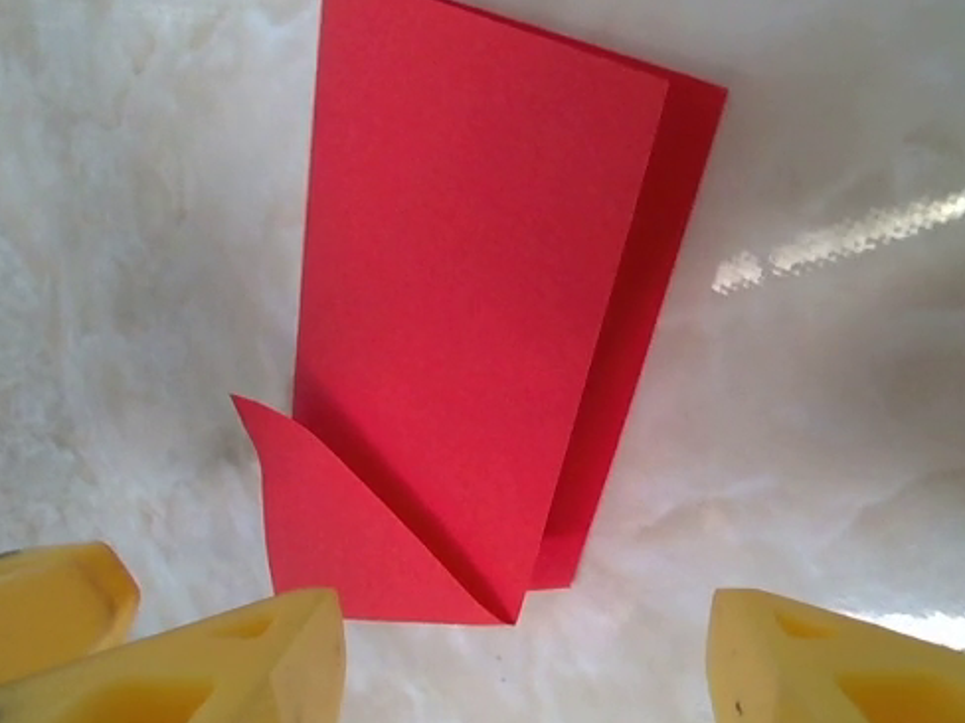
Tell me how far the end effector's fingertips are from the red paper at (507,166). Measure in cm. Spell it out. Seven centimetres.
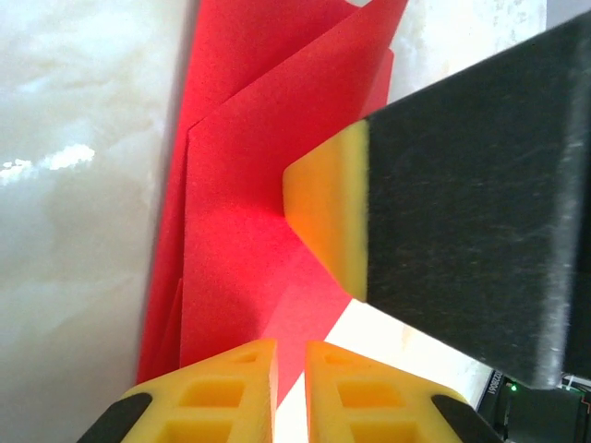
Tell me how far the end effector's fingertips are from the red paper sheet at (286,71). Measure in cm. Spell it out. Eight centimetres.
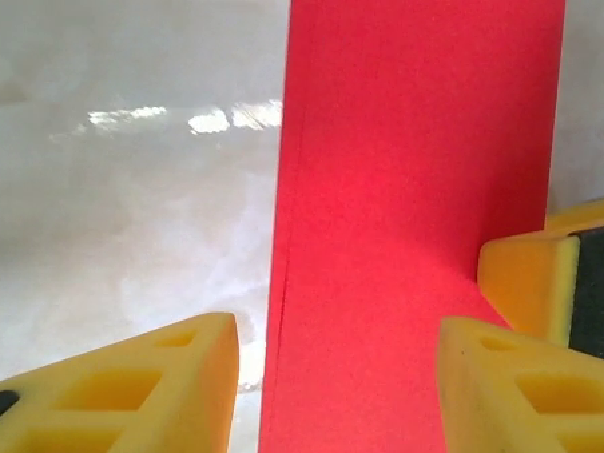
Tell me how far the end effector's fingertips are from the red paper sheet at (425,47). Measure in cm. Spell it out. Ten centimetres.
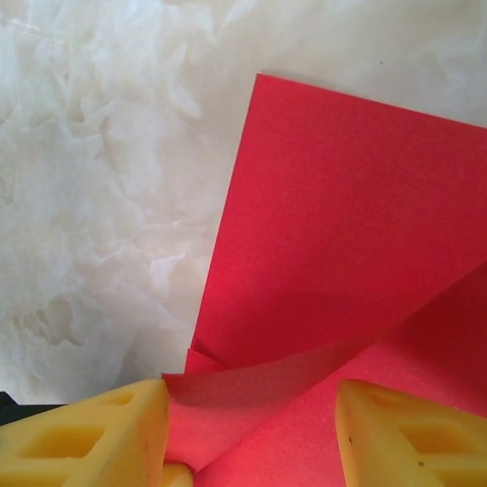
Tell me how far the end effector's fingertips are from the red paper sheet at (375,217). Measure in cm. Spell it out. Five centimetres.
